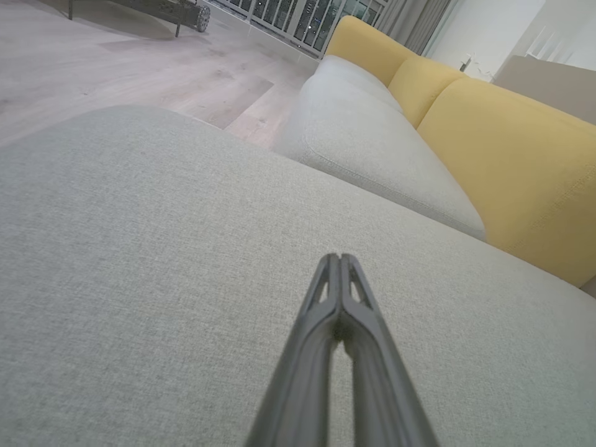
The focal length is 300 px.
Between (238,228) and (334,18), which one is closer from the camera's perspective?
(238,228)

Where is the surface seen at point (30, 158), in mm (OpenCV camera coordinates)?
(-230, -56, 283)

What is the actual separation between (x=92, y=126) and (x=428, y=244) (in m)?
0.43

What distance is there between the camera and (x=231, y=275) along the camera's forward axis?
0.24 meters

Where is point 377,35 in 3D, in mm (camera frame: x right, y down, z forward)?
(676, -1610, 2567)

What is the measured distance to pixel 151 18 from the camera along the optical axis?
235.9 centimetres

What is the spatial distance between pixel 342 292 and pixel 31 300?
7.60 inches

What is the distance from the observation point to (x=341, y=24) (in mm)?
2616

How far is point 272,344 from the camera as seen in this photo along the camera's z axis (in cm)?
21.0

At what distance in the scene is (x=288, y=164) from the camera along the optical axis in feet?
1.52

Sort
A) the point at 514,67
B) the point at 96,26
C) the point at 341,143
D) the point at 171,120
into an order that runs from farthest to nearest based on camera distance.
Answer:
the point at 96,26, the point at 514,67, the point at 341,143, the point at 171,120

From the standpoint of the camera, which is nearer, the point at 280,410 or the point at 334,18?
the point at 280,410

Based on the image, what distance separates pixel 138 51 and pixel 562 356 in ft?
6.93

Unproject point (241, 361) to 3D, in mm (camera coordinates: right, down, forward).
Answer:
(-35, 88, 195)

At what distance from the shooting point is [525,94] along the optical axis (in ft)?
4.43

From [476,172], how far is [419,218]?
2.084 feet

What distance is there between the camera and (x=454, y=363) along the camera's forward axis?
250 millimetres

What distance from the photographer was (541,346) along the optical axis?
31.4 cm

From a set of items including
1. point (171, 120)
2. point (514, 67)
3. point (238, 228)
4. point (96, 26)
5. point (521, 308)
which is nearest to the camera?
point (238, 228)

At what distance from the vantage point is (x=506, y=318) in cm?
33.0

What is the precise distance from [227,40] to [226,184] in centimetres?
309.2

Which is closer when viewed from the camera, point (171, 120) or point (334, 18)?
point (171, 120)

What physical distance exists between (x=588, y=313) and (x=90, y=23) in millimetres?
2416
